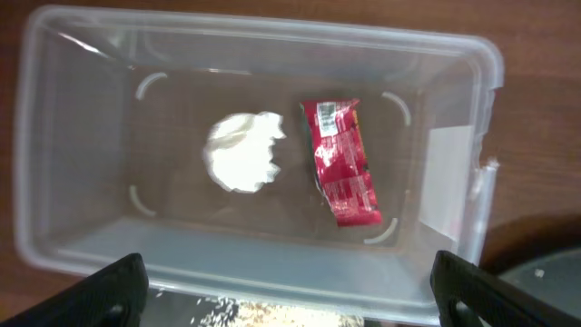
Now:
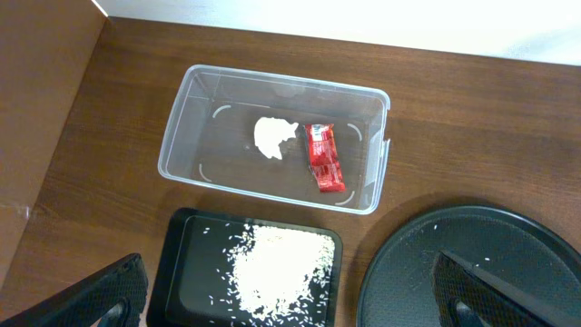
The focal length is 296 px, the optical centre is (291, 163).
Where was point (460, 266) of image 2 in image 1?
on the gripper
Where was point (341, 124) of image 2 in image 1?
[372, 96]
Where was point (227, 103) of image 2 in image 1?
[159, 69]
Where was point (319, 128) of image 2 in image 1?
[331, 112]
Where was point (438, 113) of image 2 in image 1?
[560, 56]
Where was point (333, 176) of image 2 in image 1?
[361, 200]
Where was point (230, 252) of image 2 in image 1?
[201, 324]
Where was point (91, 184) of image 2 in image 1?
out of view
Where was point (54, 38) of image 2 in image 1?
out of view
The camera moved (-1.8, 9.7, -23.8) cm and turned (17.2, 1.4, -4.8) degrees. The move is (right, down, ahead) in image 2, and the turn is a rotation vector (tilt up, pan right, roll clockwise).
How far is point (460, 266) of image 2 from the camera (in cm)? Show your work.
In image 1: it moves with the camera, so can't triangulate
Depth ≈ 8.3 cm
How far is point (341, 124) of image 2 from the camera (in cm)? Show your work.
In image 1: (372, 96)
Lens distortion: small
Without the rotation = (372, 96) rotated by (-17.2, -1.4, 4.8) degrees = (364, 193)
Disparity in y = 193 - 124 = 69 px
Pixels from centre = 193 - 163 = 30 px
Depth = (focal length · move down - pixels from centre · move ahead) / disparity = (296 · 9.7 - 30 · (-23.8)) / 69 = (2871.2 - (-714)) / 69 = 3585.2 / 69 = 52.0 cm
